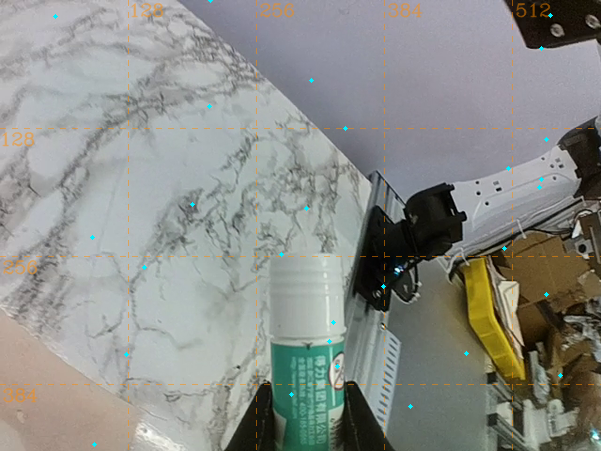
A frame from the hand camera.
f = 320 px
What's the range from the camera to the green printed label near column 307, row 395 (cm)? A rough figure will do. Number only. 7
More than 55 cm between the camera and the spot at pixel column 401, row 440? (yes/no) No.
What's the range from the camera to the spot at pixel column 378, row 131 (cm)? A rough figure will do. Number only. 59
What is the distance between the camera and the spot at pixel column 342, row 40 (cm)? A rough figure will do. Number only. 50
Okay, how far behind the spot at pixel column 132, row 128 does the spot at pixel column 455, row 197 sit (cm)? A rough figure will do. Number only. 10
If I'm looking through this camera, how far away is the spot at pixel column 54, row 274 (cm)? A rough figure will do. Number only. 18
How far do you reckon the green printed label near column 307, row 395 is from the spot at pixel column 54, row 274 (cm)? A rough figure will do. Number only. 22
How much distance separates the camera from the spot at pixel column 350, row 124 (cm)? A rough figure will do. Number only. 60
